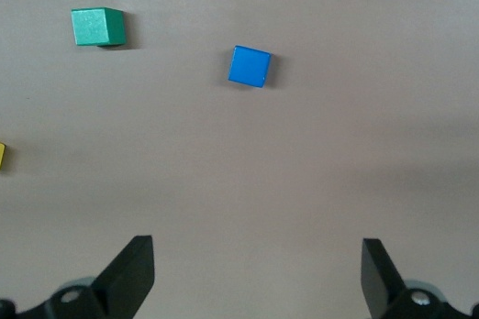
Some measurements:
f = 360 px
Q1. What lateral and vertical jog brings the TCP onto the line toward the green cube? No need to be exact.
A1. left by 24 centimeters; up by 15 centimeters

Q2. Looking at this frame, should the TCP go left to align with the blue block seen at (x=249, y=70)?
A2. yep

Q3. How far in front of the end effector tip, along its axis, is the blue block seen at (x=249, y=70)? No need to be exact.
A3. approximately 31 centimeters

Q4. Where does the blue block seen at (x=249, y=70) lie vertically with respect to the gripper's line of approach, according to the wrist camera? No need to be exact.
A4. up by 9 centimeters

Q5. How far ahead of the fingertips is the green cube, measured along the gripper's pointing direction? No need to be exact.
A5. approximately 34 centimeters

